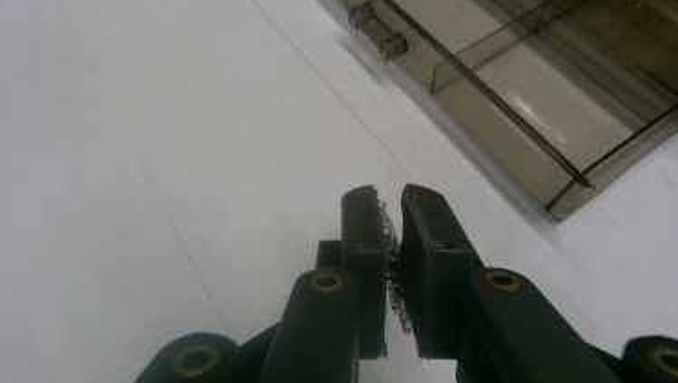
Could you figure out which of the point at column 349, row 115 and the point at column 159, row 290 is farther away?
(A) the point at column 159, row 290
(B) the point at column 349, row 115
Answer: (B)
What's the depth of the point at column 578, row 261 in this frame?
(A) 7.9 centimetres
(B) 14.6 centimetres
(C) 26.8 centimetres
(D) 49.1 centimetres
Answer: (B)
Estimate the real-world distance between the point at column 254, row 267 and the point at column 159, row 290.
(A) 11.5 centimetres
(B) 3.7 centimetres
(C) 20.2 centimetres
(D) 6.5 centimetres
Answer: (B)
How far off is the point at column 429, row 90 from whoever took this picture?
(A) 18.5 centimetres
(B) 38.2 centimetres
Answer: (A)
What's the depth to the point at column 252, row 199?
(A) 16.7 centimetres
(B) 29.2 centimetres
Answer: (A)
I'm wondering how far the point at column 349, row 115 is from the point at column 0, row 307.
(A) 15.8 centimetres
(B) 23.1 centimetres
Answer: (A)
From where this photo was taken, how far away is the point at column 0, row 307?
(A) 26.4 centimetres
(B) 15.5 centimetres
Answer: (B)
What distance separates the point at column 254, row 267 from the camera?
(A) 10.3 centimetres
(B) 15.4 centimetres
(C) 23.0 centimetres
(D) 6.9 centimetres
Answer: (B)
